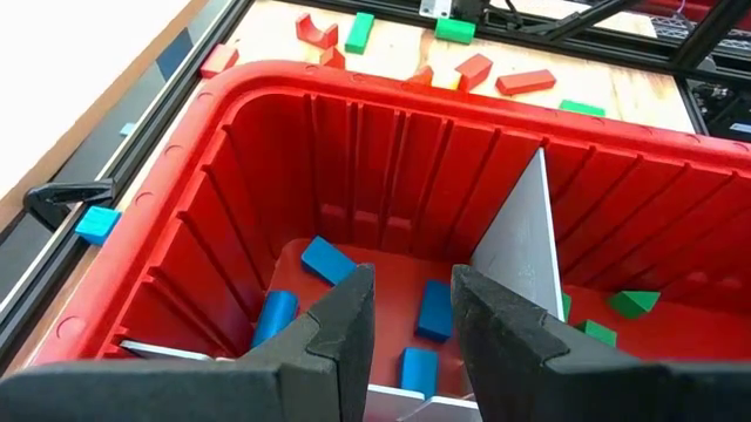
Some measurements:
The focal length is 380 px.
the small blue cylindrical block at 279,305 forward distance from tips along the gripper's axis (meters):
0.190
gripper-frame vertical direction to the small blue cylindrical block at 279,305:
down
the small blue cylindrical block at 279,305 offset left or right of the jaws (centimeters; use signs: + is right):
-9.8
